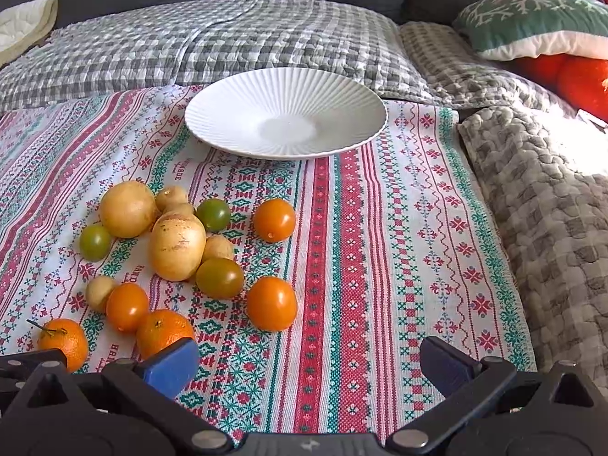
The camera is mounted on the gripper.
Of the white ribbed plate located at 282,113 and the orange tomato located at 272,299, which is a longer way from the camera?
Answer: The white ribbed plate
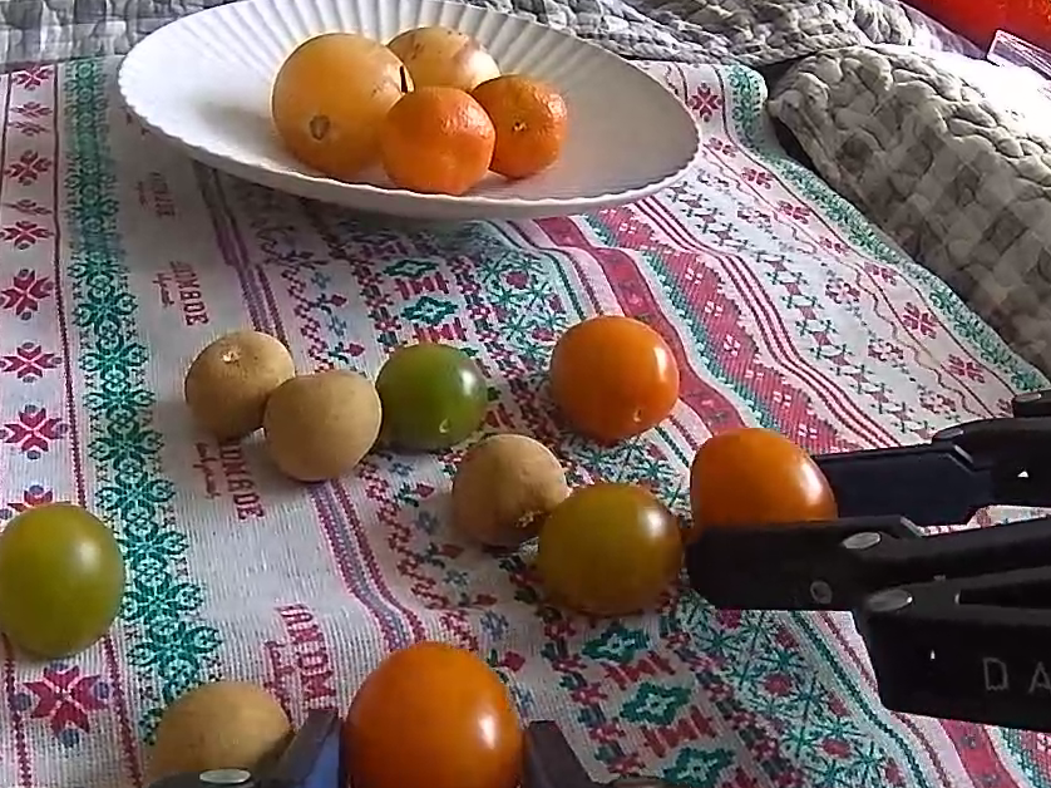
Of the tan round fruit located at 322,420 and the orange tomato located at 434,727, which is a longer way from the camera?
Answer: The tan round fruit
